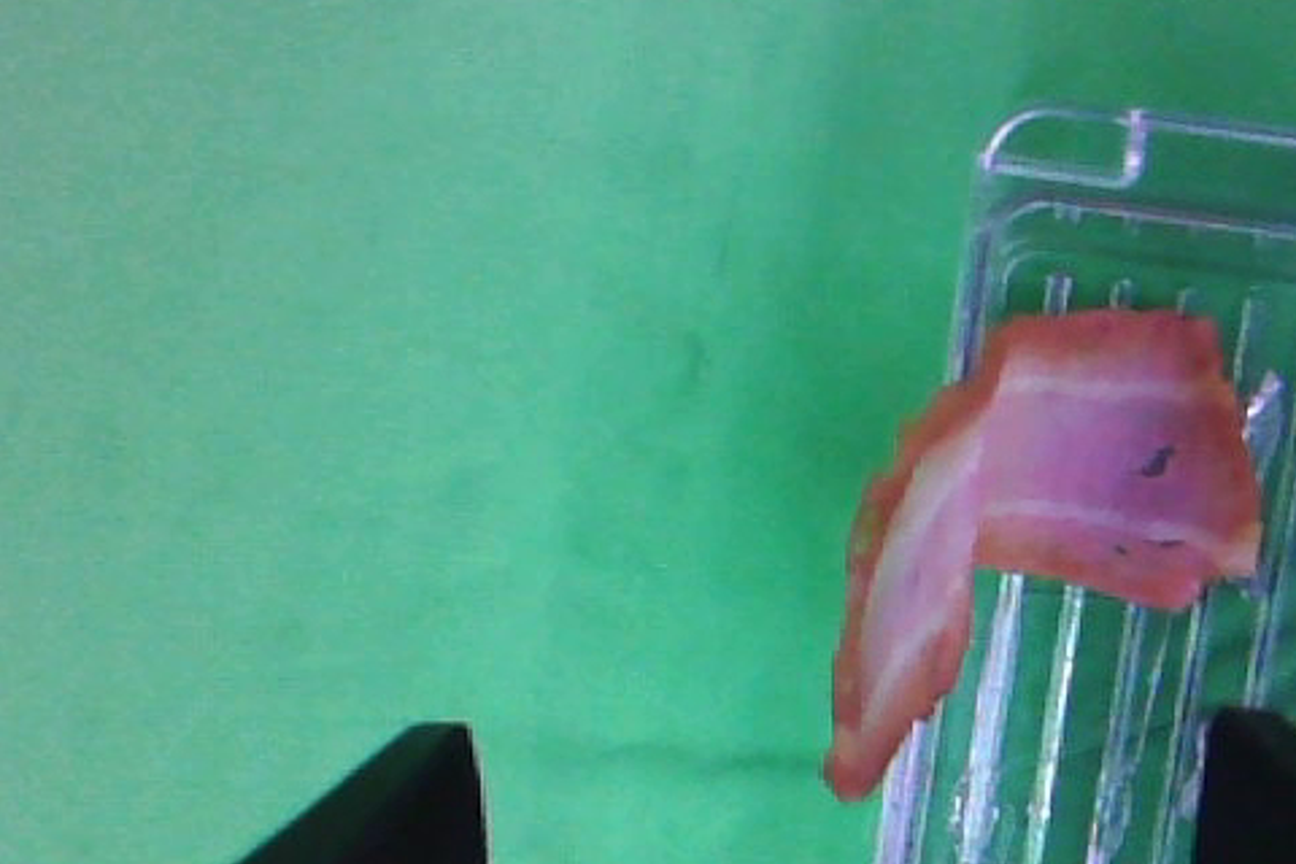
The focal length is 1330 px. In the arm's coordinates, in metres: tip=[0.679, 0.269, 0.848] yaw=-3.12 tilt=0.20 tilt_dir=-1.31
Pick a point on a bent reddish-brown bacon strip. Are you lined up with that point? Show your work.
Bent reddish-brown bacon strip: at (1089, 465)
Going straight down, the gripper lands at: (838, 736)
Error right in the image ≈ 0.040 m
Error up in the image ≈ 0.013 m
Image right, in the arm's axes = (cos(yaw), sin(yaw)) = (cos(-3.12), sin(-3.12)) = (-1.000, -0.022)
Image up, in the arm's axes = (-sin(yaw), cos(yaw)) = (0.022, -1.000)
Move = error right · image right + error up · image up = 0.040 · (-1.000, -0.022) + 0.013 · (0.022, -1.000) = (-0.040, -0.014) m
Target = tip + move = (0.679, 0.269) + (-0.040, -0.014) = (0.639, 0.255) m
Distance to move = √((-0.040)² + (-0.014)²) = 0.042 m
Lined up (within 0.02 m)? 0.042 ≥ 0.02, so no
